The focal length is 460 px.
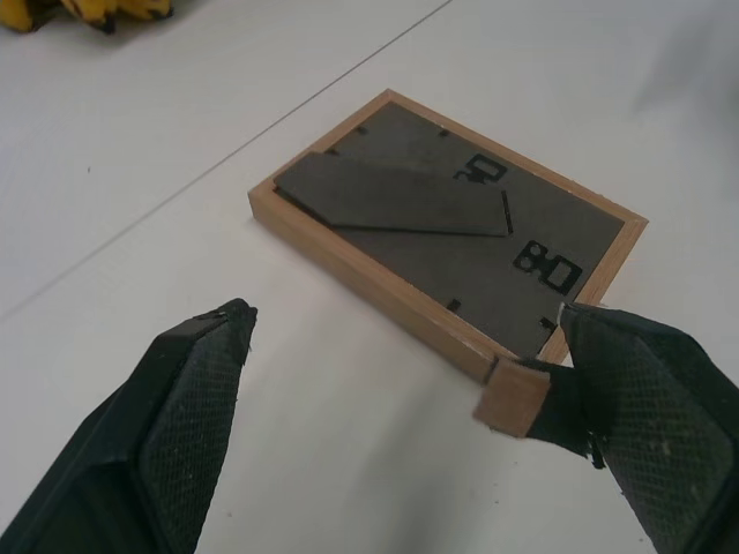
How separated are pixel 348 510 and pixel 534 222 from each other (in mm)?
151

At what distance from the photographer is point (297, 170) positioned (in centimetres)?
22.8

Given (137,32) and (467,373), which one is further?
(137,32)

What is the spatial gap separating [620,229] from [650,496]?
0.18m

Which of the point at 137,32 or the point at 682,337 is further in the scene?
the point at 137,32

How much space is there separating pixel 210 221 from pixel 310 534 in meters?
0.16

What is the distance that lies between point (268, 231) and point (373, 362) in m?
0.09

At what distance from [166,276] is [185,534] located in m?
0.18

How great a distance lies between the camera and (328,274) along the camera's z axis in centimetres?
22.5

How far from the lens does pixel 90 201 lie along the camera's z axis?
251 mm

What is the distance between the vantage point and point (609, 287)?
8.77 inches

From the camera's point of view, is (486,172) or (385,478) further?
(486,172)

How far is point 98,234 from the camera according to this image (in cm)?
23.9

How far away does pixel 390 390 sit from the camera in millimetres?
195

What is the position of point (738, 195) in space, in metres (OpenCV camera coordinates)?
(0.209, -0.047, 0.254)

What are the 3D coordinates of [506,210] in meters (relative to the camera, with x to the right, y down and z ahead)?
(0.066, -0.033, 0.221)

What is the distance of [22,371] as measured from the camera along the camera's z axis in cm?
20.0

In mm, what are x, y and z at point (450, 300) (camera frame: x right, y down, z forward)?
(35, 9, 194)

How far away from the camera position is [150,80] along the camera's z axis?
1.001 feet

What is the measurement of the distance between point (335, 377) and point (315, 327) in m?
0.03

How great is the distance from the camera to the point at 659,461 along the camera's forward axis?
0.225ft

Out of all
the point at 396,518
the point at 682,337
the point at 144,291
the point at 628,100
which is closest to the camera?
the point at 682,337

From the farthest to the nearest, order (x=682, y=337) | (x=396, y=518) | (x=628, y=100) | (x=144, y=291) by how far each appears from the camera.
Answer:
1. (x=628, y=100)
2. (x=144, y=291)
3. (x=396, y=518)
4. (x=682, y=337)
